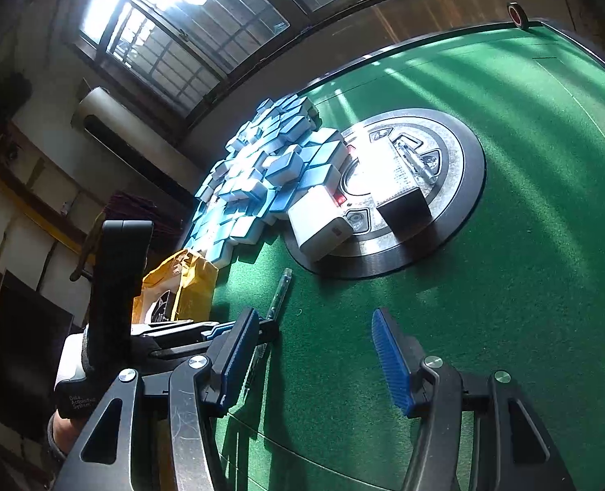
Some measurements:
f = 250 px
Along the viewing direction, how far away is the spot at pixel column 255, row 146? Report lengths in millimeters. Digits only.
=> 402
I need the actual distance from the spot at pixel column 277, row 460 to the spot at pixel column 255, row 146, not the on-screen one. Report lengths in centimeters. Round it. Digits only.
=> 43
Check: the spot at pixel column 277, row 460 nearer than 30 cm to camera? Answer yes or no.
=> yes
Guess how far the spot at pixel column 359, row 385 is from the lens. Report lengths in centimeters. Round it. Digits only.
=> 14
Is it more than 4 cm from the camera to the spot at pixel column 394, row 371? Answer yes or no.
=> yes
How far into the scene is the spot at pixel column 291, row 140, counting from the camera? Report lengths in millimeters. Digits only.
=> 361
